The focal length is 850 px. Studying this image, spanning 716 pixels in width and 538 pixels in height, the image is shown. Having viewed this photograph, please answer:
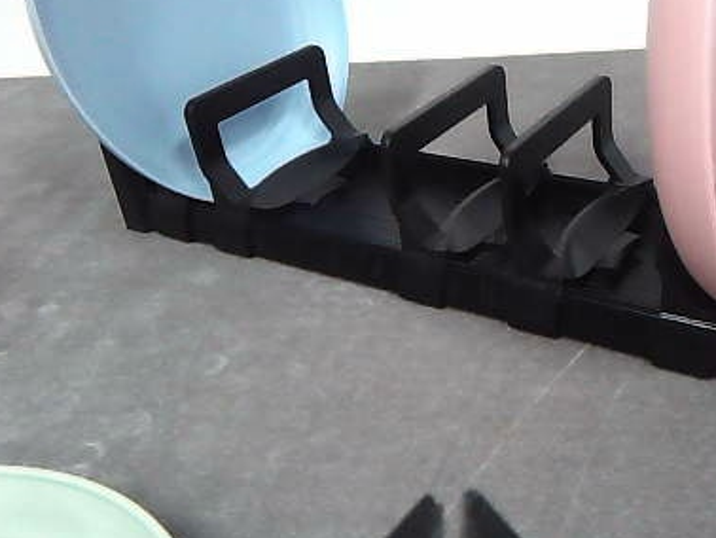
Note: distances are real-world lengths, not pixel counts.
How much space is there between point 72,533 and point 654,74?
229 mm

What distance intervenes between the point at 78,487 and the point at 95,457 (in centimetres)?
5.3

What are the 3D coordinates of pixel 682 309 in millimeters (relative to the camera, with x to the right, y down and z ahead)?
(126, 16, 321)

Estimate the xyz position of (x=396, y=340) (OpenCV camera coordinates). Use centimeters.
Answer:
(1.7, 3.1, 37.1)

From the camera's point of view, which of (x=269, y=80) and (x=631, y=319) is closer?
(x=631, y=319)

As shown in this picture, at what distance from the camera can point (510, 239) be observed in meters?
0.356

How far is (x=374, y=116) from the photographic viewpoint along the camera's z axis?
61.4cm

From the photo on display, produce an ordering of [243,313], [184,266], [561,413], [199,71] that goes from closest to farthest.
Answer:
[561,413], [243,313], [184,266], [199,71]

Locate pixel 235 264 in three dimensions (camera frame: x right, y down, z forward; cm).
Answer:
(-6.2, -0.2, 45.1)

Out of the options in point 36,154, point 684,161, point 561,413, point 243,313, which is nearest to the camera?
point 684,161

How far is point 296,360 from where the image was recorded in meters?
0.368

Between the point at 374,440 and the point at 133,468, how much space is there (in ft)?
0.291

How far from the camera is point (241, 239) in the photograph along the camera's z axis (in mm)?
450

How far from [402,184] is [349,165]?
13.0 cm

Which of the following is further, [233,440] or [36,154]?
[36,154]

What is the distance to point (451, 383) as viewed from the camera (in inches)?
13.38

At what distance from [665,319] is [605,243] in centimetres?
7.4

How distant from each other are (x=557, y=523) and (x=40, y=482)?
16.7 centimetres

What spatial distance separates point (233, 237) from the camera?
0.453m

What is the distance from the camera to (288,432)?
1.076 ft

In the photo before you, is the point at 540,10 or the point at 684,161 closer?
the point at 684,161

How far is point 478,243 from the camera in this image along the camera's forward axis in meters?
0.405

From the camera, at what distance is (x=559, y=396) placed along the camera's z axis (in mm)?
323
